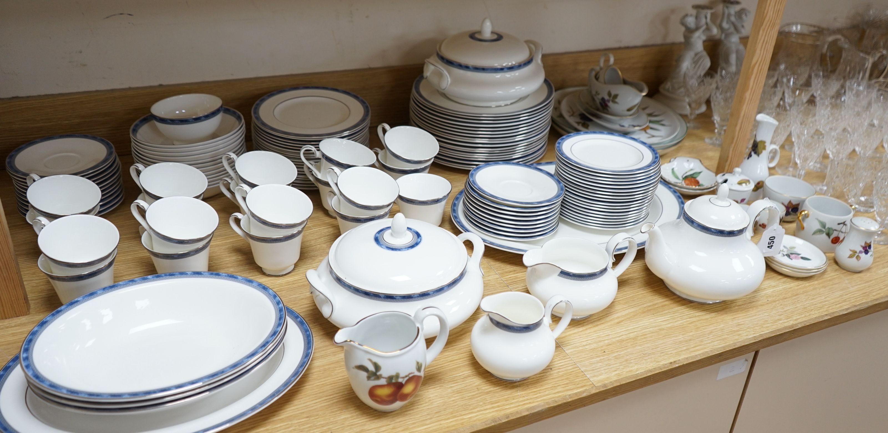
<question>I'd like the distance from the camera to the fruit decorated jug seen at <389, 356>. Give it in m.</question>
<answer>Roughly 1.00 metres from the viewpoint.</answer>
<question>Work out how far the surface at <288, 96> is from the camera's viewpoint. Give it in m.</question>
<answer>1.55 metres.</answer>
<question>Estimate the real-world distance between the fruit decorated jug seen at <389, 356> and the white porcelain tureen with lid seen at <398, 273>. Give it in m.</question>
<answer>Roughly 0.14 metres in a straight line.</answer>
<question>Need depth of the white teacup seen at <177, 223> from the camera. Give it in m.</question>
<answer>About 1.25 metres.</answer>
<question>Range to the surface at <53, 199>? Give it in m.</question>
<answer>Roughly 1.27 metres from the viewpoint.</answer>
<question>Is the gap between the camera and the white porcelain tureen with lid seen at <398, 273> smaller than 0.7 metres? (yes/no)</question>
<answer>no</answer>
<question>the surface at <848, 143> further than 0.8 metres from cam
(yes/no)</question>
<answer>yes</answer>
